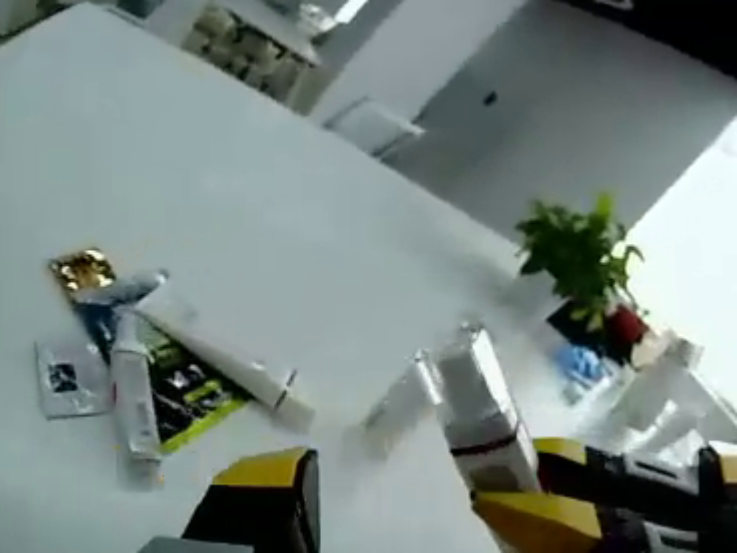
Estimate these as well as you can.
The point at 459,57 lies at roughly 2677 mm from the camera.
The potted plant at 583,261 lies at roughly 966 mm from the camera.
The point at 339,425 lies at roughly 401 mm from the camera.
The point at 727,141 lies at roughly 1763 mm from the camera.
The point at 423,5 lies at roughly 2321 mm from the camera.
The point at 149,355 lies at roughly 319 mm from the camera.
